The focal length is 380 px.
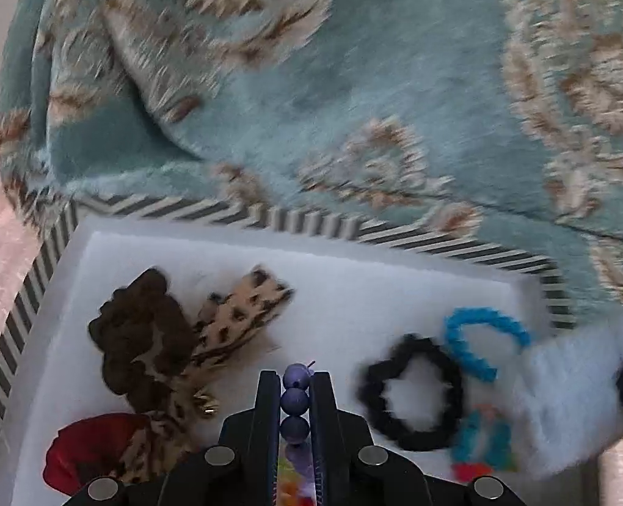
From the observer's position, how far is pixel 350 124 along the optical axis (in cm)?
25.0

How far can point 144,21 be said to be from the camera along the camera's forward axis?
0.180 m

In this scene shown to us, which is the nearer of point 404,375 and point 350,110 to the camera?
point 404,375

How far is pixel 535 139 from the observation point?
0.238 metres

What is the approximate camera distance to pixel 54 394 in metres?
0.158

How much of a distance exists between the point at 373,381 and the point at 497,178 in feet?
0.573

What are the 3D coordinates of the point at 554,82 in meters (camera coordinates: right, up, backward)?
(0.180, 0.131, -0.216)

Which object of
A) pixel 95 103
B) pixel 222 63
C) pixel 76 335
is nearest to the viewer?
pixel 76 335

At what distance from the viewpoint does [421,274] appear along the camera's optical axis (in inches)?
9.50

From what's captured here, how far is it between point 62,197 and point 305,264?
179 millimetres

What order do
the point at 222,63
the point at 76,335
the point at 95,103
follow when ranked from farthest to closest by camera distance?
the point at 222,63 → the point at 95,103 → the point at 76,335

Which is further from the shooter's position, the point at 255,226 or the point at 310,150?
the point at 310,150

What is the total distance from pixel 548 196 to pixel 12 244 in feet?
1.376

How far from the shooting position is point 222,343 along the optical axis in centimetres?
17.3

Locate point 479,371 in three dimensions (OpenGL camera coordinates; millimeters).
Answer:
(103, -69, -203)

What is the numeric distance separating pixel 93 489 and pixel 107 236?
196 mm

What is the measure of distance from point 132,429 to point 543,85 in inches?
13.24

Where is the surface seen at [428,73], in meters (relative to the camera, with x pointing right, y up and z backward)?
(0.079, 0.122, -0.225)

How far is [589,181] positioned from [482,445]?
9.14 inches

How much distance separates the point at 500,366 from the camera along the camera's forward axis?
21.0 centimetres

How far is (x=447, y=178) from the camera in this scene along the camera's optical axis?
0.253 m

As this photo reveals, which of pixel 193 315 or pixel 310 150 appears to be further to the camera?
pixel 310 150

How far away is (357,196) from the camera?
0.247 metres
